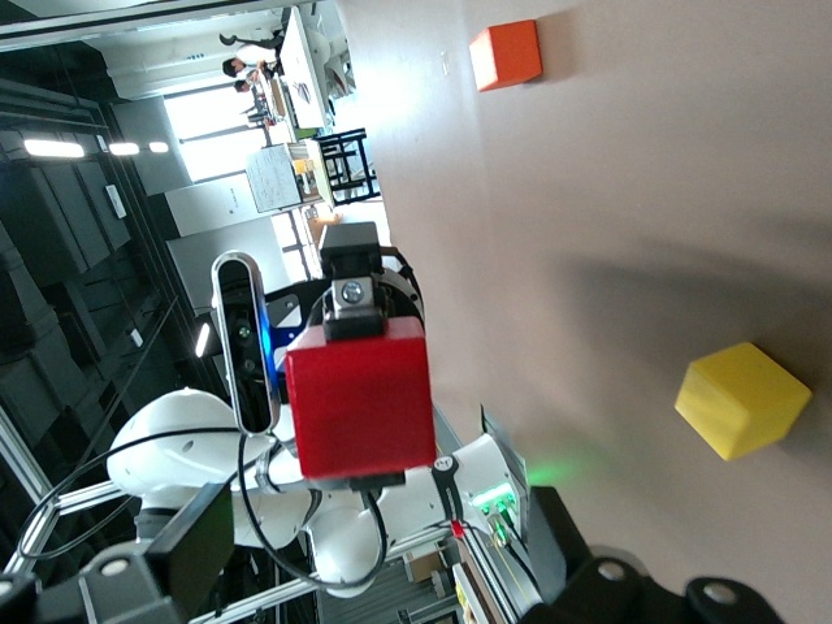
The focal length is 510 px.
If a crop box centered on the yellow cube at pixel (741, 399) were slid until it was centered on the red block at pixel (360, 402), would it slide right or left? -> left
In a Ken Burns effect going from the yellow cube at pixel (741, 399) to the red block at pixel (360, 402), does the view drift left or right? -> left
